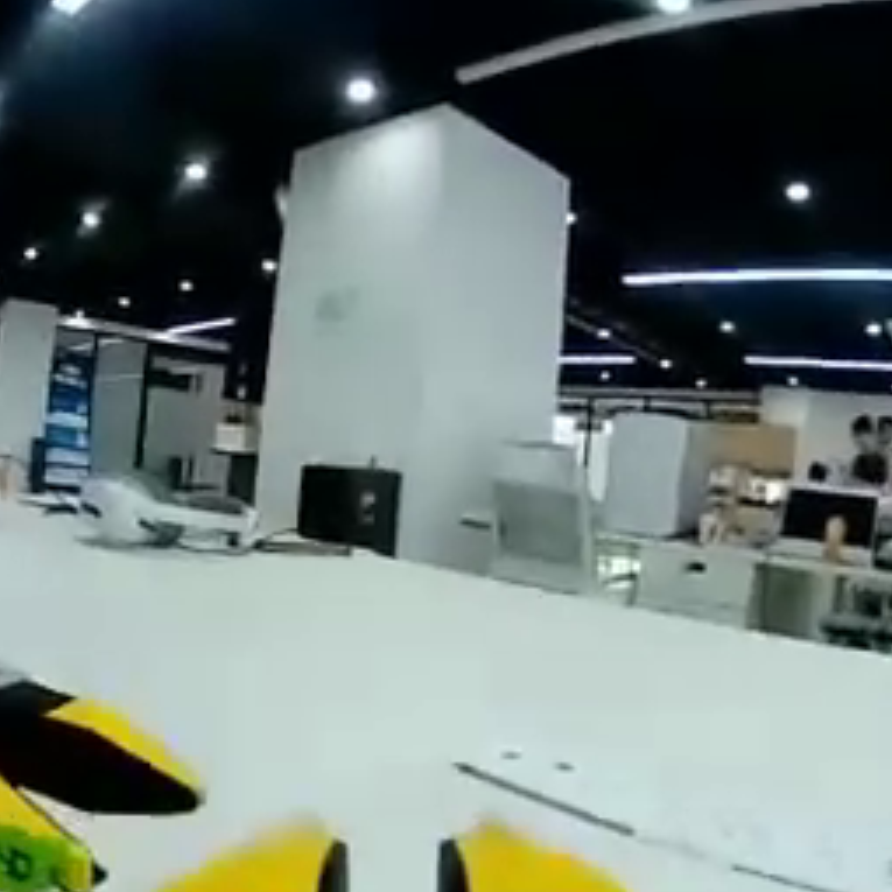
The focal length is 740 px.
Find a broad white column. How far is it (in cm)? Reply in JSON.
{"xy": [425, 243], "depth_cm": 295.1}
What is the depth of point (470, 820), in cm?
33.3
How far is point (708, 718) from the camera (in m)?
0.50
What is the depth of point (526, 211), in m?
3.31
